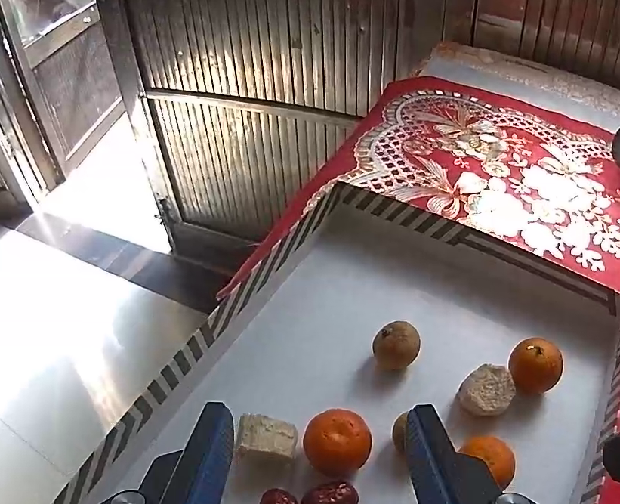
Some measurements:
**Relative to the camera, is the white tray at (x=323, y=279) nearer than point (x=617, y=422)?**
nope

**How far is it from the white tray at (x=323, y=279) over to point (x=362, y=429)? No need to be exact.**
approx. 12 centimetres

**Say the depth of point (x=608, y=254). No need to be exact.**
approx. 32 centimetres

